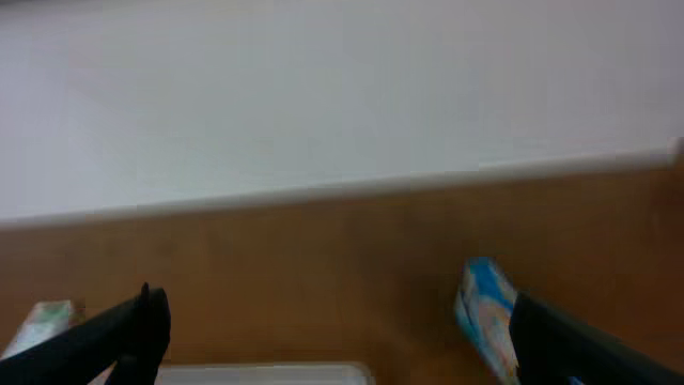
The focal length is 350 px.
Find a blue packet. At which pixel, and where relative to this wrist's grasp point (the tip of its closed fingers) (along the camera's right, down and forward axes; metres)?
[486,314], offset (0.158, 0.097, 0.273)

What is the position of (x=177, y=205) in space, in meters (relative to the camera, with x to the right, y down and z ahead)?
(-0.314, 0.029, 0.675)

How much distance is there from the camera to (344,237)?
0.555m

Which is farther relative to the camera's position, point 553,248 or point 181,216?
point 181,216

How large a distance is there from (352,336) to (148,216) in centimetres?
46.9

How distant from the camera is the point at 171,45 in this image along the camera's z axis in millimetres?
475

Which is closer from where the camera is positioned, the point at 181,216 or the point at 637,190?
the point at 637,190

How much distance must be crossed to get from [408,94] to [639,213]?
1.245ft

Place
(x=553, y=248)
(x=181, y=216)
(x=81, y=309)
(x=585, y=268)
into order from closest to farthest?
(x=585, y=268)
(x=553, y=248)
(x=81, y=309)
(x=181, y=216)

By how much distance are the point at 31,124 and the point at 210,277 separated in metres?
0.387

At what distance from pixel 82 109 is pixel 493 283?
63.2 centimetres

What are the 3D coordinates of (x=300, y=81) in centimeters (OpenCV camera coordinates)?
(-5.6, -16.1, 51.1)

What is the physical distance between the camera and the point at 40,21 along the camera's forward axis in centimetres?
45.6

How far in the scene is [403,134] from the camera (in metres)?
0.570

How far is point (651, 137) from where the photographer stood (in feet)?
1.877

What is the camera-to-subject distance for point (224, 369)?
422mm

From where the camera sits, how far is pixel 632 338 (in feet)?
1.255

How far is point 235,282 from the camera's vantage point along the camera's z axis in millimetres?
521
